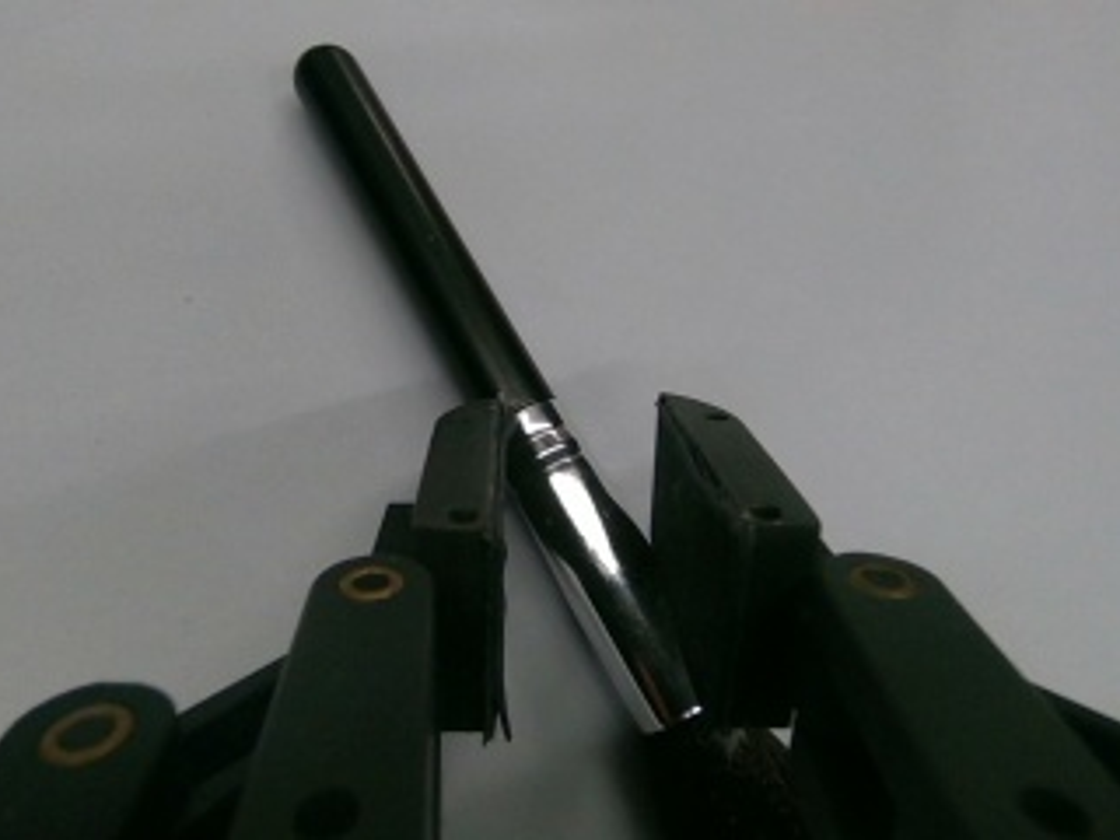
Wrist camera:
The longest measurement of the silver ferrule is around 40 mm.
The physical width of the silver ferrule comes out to 11 mm.
